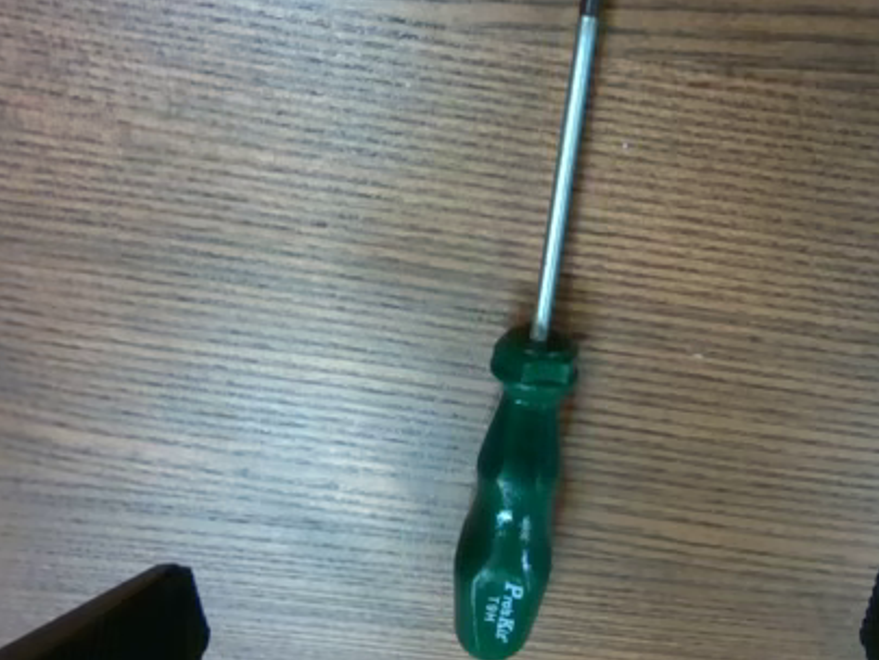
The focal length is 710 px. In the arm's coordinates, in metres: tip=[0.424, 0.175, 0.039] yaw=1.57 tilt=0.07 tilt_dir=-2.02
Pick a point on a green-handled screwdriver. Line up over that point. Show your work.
Green-handled screwdriver: pixel (506, 532)
Spot straight below the gripper: (549, 448)
Offset right in the image ≈ -0.008 m
Offset up in the image ≈ -0.017 m
Image right, in the arm's axes = (cos(yaw), sin(yaw)) = (cos(1.57), sin(1.57)) = (0.001, 1.000)
Image up, in the arm's axes = (-sin(yaw), cos(yaw)) = (-1.000, 0.001)
Move = offset right × image right + offset up × image up = -0.008 × (0.001, 1.000) + (-0.017) × (-1.000, 0.001) = (0.017, -0.008) m
Goal = tip + move = (0.424, 0.175) + (0.017, -0.008) = (0.441, 0.167) m
Distance to move = √(0.017² + (-0.008)²) = 0.019 m
Lined up before the move (within 0.02 m)? 0.019 < 0.02, so yes
